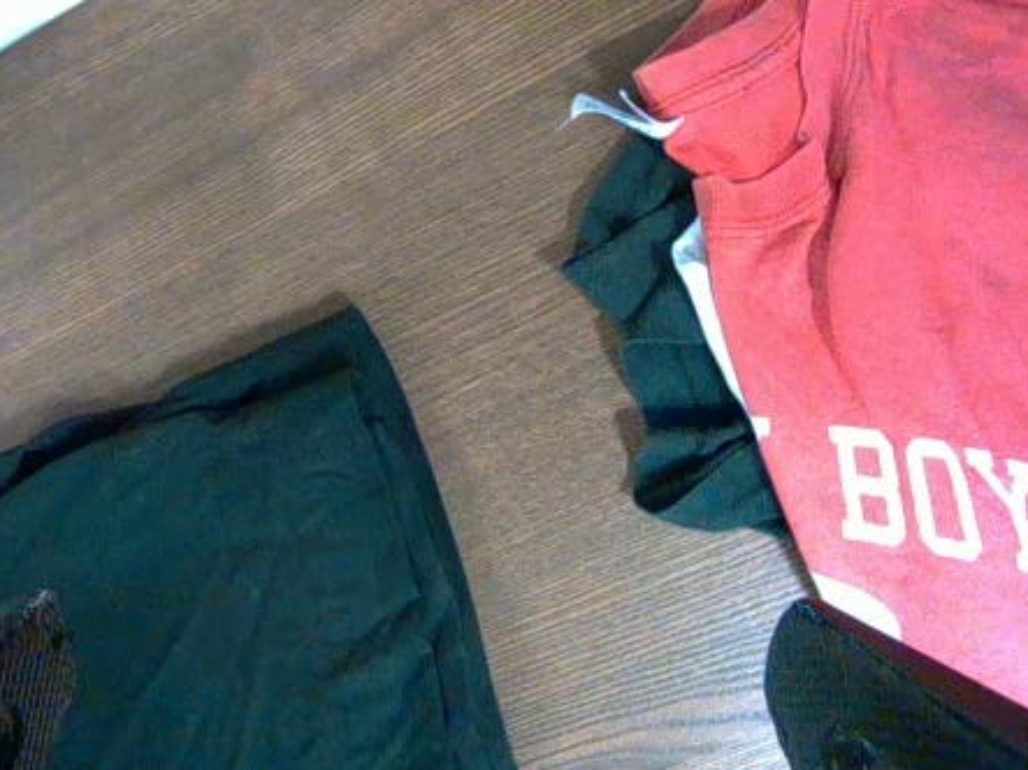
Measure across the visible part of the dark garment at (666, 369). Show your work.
True size ≈ 14.9 cm
Endpoints: (612, 167), (710, 530)
Apparent size = √((710 - 612)² + (530 - 167)²) = 376 px
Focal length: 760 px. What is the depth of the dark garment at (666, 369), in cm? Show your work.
Depth = focal length × true size / apparent size = 760 × 14.9 / 376 = 30.1 cm
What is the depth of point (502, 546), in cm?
31.1
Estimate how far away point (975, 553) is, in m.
0.26
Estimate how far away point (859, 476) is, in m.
0.27
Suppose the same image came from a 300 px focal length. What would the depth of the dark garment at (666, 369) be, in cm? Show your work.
Depth = focal length × true size / apparent size = 300 × 14.9 / 376 = 11.9 cm
